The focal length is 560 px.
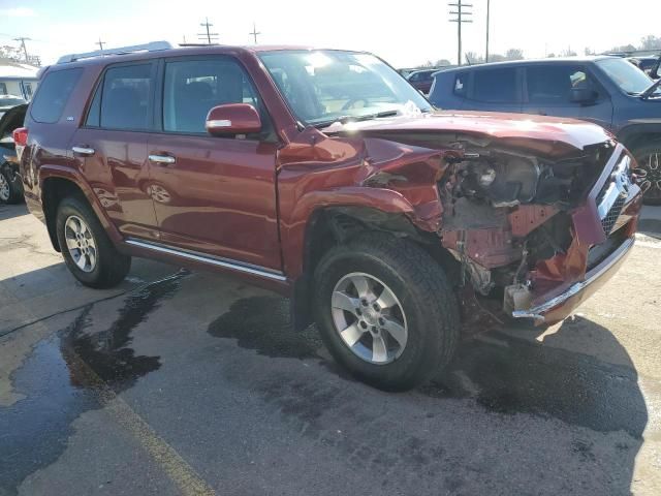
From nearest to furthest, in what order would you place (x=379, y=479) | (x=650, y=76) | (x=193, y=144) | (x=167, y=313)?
1. (x=379, y=479)
2. (x=193, y=144)
3. (x=167, y=313)
4. (x=650, y=76)

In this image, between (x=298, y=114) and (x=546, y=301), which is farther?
(x=298, y=114)

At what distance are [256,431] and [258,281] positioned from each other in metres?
1.07

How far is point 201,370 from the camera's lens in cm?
361

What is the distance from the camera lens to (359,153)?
9.80 feet

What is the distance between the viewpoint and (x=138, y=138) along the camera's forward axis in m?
4.16

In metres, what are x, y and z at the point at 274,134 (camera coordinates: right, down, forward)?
(-0.33, -0.67, 3.34)

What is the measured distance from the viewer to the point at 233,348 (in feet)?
12.8

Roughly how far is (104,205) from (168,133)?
1090 millimetres

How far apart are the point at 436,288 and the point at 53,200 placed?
4089 mm

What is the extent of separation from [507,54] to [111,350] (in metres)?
85.0

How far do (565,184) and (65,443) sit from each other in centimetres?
294

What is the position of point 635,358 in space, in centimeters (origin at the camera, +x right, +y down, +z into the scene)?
(184, 66, 339)

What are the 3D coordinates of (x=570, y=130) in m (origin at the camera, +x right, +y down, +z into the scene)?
(1.29, -0.63, 3.03)

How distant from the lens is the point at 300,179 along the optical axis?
3.20 metres

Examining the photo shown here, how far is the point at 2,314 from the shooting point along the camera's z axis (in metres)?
4.81

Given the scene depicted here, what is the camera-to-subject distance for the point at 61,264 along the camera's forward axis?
6.20 metres

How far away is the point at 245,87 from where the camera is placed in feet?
11.8

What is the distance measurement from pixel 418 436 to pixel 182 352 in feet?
6.00

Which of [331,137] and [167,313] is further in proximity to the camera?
[167,313]

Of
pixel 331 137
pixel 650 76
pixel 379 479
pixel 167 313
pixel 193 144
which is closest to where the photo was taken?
pixel 379 479

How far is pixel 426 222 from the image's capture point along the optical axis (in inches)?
108

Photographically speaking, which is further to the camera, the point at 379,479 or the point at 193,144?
the point at 193,144
